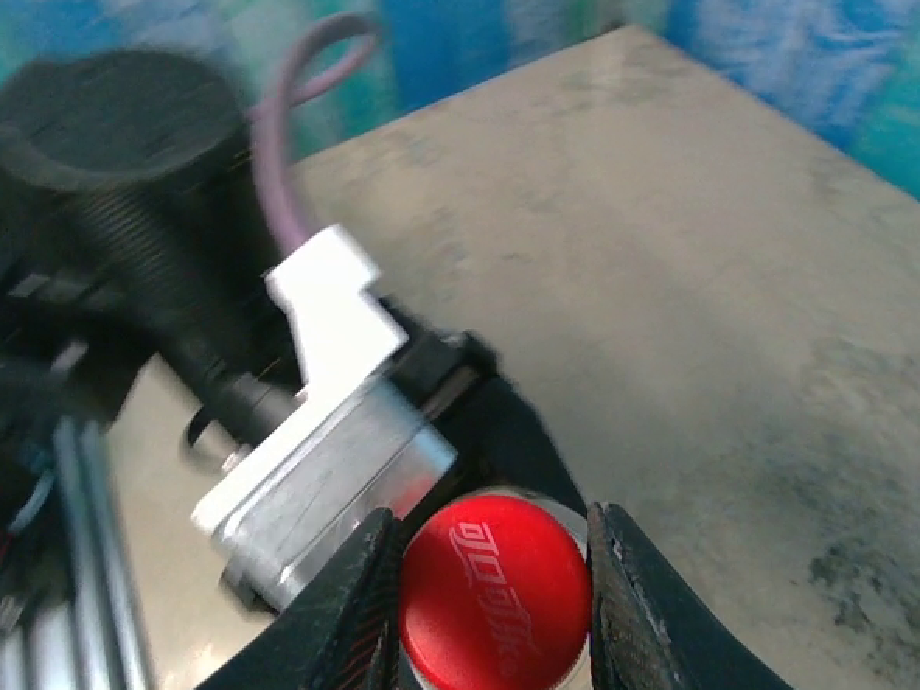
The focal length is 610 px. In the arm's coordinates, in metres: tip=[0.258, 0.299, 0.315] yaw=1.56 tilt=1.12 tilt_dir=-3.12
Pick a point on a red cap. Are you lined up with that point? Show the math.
Red cap: at (491, 599)
Where the gripper would land if it went straight down: (497, 538)
Error right in the picture ≈ 0.000 m
Error up in the picture ≈ -0.012 m
Picture right, in the arm's axes = (cos(yaw), sin(yaw)) = (cos(1.56), sin(1.56)) = (0.011, 1.000)
Picture up, in the arm's axes = (-sin(yaw), cos(yaw)) = (-1.000, 0.011)
Move = error right · picture right + error up · picture up = 0.000 · (0.011, 1.000) + (-0.012) · (-1.000, 0.011) = (0.012, 0.000) m
Target = tip + move = (0.258, 0.299) + (0.012, 0.000) = (0.270, 0.299) m
Length of the move = √(0.012² + 0.000²) = 0.012 m
Lined up (within 0.02 m)? 0.012 < 0.02, so yes
